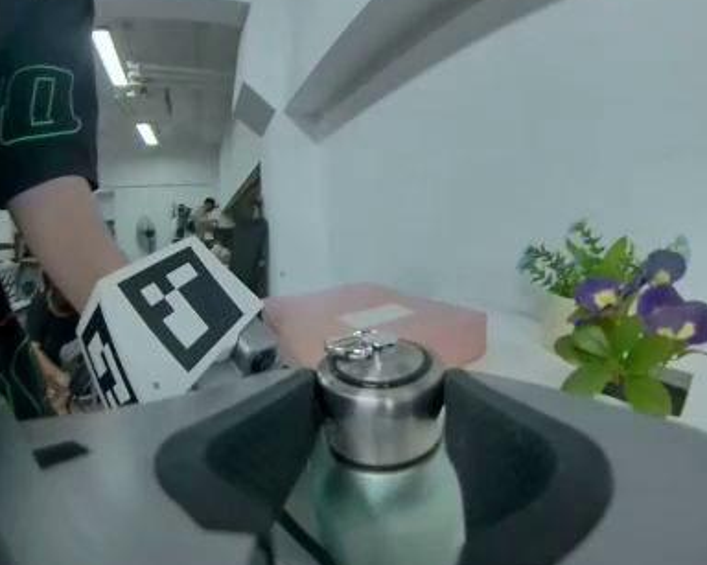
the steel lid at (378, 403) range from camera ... 4 inches
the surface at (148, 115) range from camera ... 136 inches
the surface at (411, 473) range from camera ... 4 inches
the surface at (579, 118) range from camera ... 12 inches
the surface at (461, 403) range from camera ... 4 inches
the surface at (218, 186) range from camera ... 174 inches
